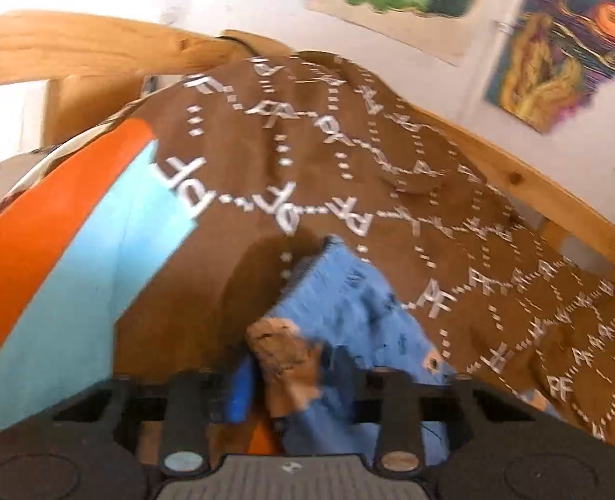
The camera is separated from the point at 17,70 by one hundred seventy-six millimetres.
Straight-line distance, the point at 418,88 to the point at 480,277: three hundred forty-nine millimetres.
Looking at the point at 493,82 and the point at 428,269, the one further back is the point at 493,82.
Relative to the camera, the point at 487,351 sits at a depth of three hundred three millimetres.
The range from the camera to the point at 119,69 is two hundred eighty-two millimetres.
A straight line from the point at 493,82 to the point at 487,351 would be four hundred thirty-one millimetres long.
